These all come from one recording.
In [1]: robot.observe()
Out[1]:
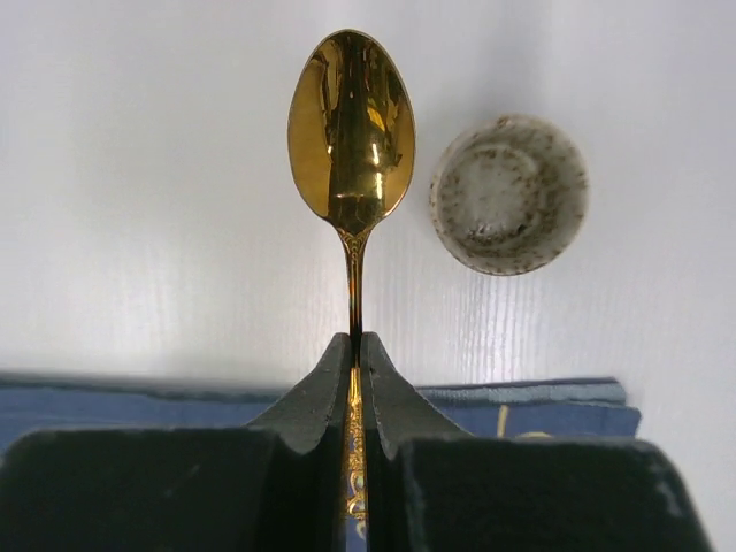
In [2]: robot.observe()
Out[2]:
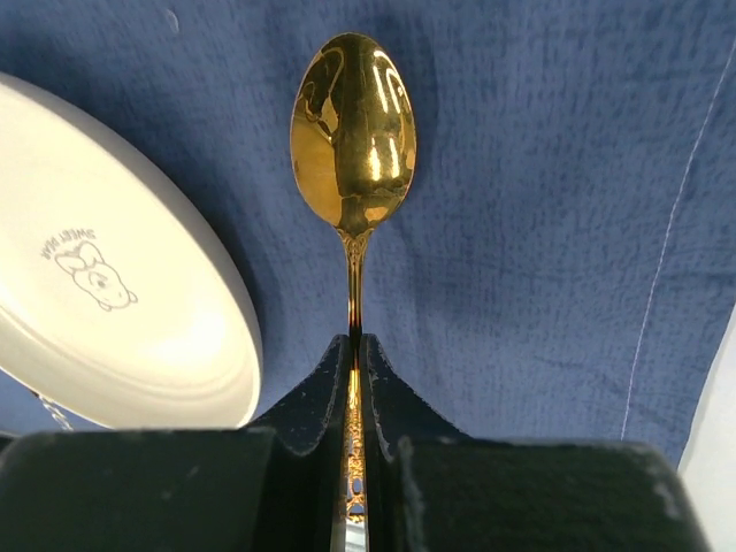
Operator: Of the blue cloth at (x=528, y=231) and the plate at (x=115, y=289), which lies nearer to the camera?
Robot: The blue cloth.
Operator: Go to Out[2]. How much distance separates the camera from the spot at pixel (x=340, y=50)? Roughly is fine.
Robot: 11 cm.
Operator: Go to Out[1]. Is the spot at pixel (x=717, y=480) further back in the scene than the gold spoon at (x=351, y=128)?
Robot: Yes.
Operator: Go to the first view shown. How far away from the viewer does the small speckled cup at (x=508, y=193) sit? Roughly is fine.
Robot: 25 cm.
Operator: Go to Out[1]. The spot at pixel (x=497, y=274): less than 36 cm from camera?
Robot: Yes.
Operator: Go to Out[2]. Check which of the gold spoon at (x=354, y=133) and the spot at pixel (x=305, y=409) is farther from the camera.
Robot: The gold spoon at (x=354, y=133).
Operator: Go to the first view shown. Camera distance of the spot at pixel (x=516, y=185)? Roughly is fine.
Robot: 24 cm.
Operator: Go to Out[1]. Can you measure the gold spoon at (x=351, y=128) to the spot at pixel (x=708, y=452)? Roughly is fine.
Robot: 30 cm.
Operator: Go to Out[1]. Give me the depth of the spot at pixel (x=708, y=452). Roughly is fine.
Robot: 27 cm.
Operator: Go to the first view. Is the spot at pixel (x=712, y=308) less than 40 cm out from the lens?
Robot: Yes.
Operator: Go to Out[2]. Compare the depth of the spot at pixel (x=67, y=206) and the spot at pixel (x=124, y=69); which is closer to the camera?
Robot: The spot at pixel (x=124, y=69).
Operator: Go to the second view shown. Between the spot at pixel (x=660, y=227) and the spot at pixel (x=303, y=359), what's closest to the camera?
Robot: The spot at pixel (x=660, y=227).
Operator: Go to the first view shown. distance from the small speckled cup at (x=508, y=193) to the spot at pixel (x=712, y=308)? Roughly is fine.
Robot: 14 cm.
